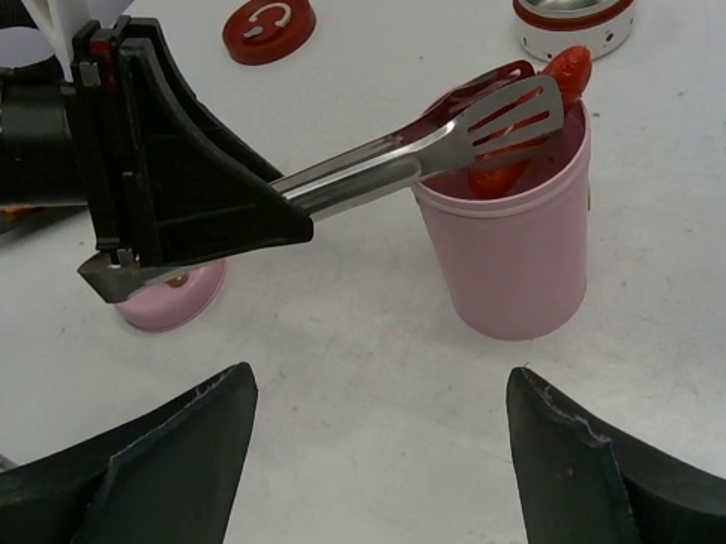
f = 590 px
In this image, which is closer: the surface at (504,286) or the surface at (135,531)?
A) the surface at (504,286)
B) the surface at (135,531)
B) the surface at (135,531)
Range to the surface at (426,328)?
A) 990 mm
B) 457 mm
B) 457 mm
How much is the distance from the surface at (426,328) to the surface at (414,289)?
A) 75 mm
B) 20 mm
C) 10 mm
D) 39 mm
D) 39 mm
